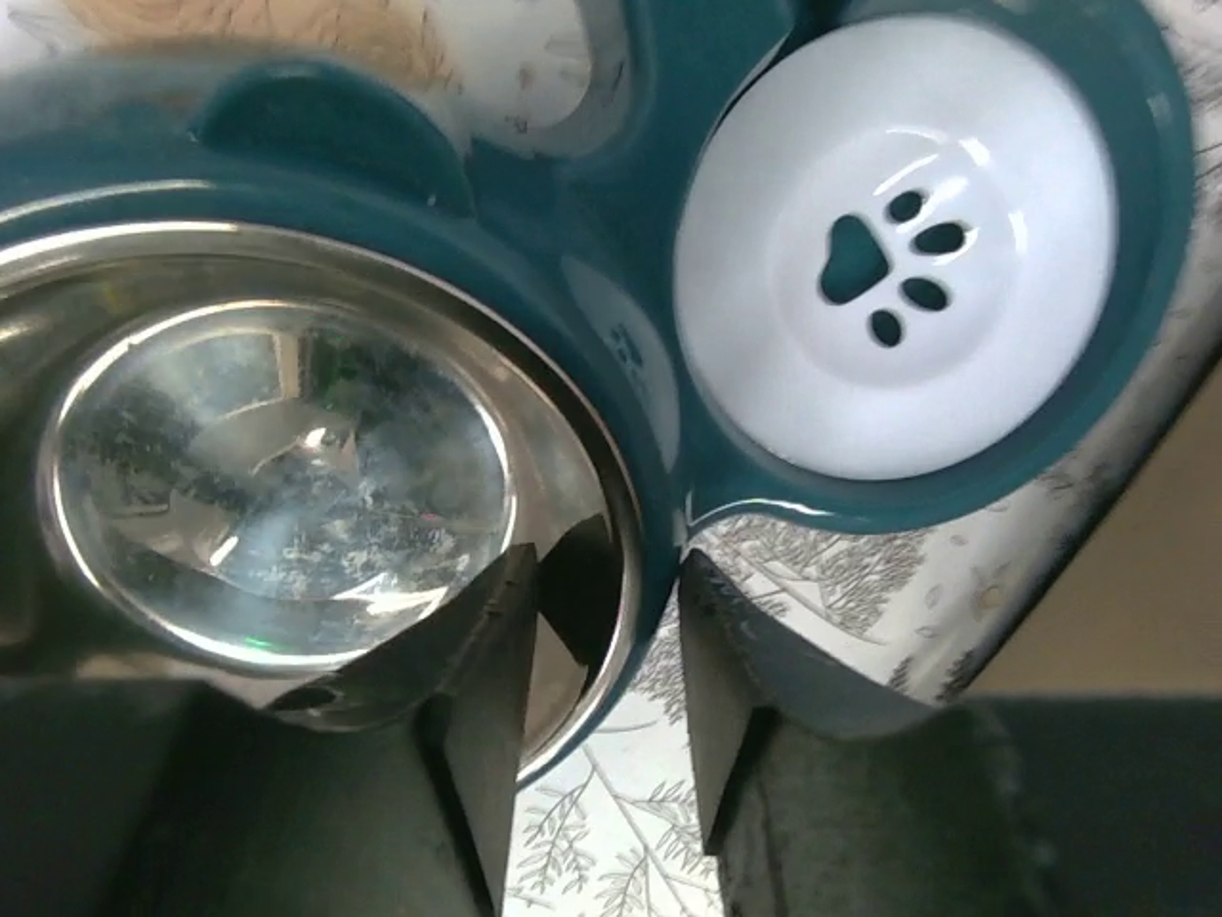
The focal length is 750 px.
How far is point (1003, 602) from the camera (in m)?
0.218
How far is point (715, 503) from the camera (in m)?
0.165
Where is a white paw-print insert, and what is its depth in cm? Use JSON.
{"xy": [898, 249], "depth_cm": 15.7}
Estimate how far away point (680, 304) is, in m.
0.157
